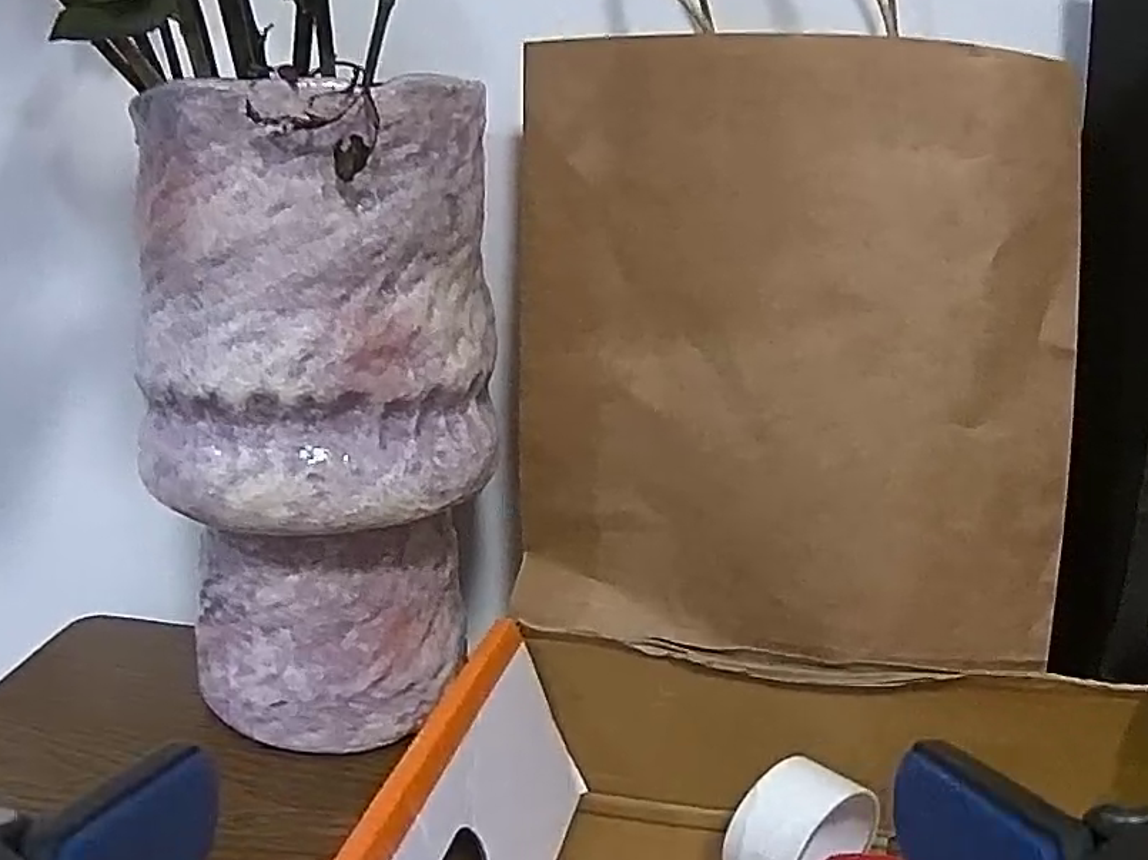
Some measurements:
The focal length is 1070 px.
1. Regarding the picture, is the white roll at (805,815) down or up from the mottled vase?
(A) up (B) down
B
2. Is the mottled vase to the right of the brown paper bag at (796,267) or to the left of it, in the image?
(A) left (B) right
A
3. Would a finger opening of 7.5 cm be wide enough for the mottled vase?
(A) Yes (B) No
B
4. Which side is the mottled vase on compared to the white roll in the image, right or left?
(A) left (B) right
A
5. Vertically in the image, from the brown paper bag at (796,267) to the white roll: up or down?
(A) down (B) up
A
